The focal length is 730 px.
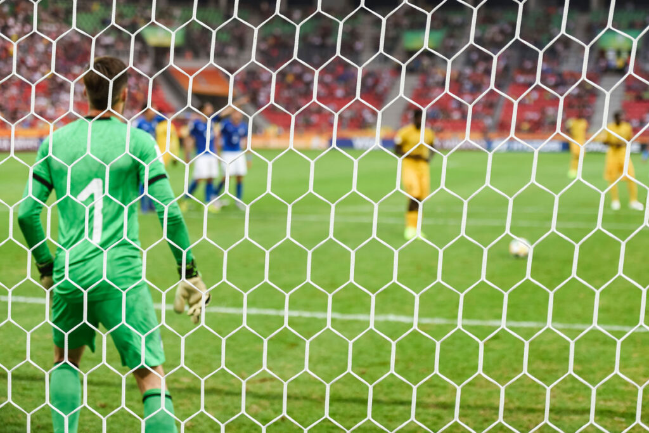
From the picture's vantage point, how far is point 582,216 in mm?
10625

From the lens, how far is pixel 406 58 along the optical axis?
39.8 meters

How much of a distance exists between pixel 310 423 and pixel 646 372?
77.1 inches

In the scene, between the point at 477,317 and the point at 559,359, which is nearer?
the point at 559,359

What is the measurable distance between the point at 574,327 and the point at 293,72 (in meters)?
34.9

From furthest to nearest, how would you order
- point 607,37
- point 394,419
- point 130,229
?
1. point 607,37
2. point 394,419
3. point 130,229

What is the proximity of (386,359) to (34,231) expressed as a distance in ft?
7.23

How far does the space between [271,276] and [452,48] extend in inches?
1319

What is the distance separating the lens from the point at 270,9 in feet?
135

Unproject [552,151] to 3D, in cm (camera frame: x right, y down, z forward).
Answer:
(928, -263, 2959)

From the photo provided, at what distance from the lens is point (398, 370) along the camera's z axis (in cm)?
400

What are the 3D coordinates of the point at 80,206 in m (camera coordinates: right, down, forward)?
(-0.91, -0.04, 2.70)

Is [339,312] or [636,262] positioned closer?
[339,312]

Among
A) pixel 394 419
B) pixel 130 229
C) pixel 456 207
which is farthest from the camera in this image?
pixel 456 207

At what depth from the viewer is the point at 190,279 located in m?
2.78

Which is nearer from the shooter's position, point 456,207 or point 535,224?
point 535,224

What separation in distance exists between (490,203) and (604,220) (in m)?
2.29

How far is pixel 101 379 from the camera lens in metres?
3.86

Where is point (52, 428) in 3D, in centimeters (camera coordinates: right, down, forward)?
(-120, 94, 321)

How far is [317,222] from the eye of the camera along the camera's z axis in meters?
9.62

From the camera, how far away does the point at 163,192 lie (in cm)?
270

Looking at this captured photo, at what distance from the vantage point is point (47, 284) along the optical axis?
114 inches

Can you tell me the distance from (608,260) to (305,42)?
34006 mm
